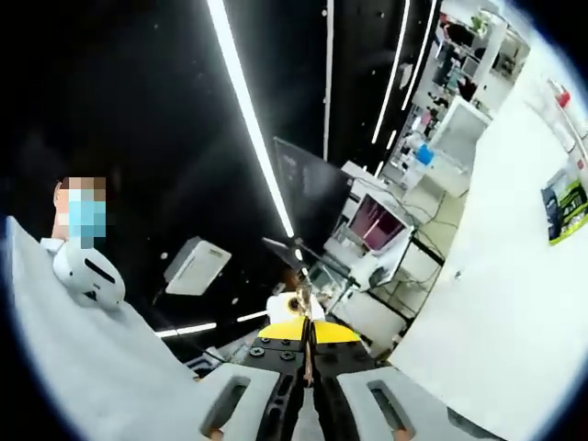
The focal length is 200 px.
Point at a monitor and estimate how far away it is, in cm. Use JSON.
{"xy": [374, 224], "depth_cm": 85.6}
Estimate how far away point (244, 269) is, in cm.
397.4
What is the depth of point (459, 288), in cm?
35.0
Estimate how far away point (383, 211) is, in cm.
74.9
